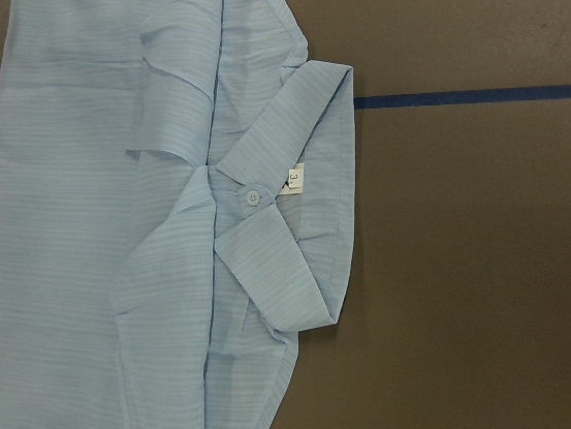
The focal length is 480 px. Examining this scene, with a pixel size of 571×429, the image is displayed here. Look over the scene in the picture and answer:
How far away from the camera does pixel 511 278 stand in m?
0.31

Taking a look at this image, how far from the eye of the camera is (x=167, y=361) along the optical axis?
0.38m

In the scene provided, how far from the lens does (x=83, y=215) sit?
0.44 metres

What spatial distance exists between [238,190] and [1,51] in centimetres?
34.5

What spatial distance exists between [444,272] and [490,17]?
19.3 cm

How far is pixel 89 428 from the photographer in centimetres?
39.8

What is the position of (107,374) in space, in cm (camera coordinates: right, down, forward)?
(-14.8, 13.4, 40.3)

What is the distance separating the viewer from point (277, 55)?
0.40 meters

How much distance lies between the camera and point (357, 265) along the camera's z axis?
0.35 metres

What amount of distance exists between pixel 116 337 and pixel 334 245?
204 millimetres

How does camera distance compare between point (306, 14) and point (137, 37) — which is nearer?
point (306, 14)

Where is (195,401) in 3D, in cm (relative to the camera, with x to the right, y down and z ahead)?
(-6.9, 14.3, 36.9)

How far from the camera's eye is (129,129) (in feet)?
1.45

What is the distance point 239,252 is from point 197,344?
0.08 m

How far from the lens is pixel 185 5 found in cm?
44.6

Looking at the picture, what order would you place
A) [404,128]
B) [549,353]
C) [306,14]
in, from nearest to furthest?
[549,353]
[404,128]
[306,14]

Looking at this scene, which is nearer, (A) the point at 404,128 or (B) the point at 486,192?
(B) the point at 486,192

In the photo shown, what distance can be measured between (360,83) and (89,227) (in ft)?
0.90

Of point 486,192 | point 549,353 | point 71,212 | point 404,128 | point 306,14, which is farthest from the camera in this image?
point 71,212

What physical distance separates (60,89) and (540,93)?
1.429ft

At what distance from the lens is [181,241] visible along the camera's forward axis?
401 mm

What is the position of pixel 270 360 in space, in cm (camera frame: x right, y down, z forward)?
(-1.2, 10.8, 35.8)

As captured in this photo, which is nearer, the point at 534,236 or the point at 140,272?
the point at 534,236
